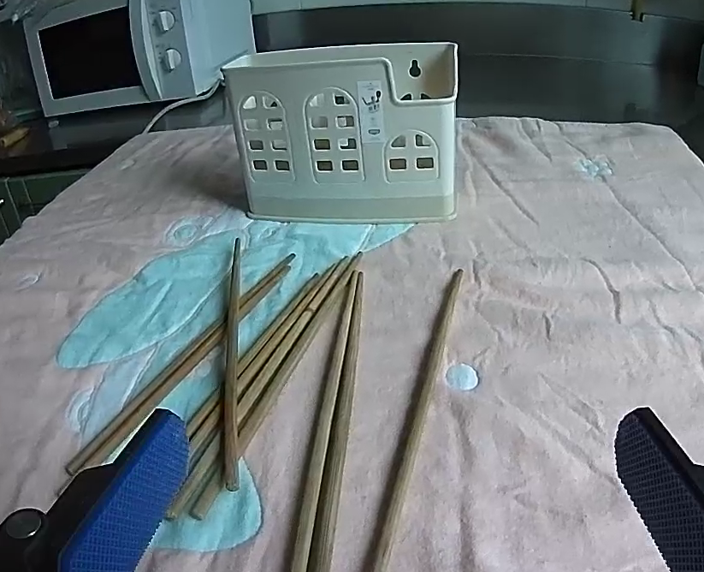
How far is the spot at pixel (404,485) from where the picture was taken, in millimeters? 244 millimeters
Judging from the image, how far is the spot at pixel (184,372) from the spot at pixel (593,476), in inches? 9.8 inches
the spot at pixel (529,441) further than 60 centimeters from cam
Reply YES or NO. NO
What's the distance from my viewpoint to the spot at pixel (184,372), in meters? 0.323 meters
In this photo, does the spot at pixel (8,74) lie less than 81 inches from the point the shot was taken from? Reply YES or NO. YES
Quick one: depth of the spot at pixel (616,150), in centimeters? 53.9 centimeters
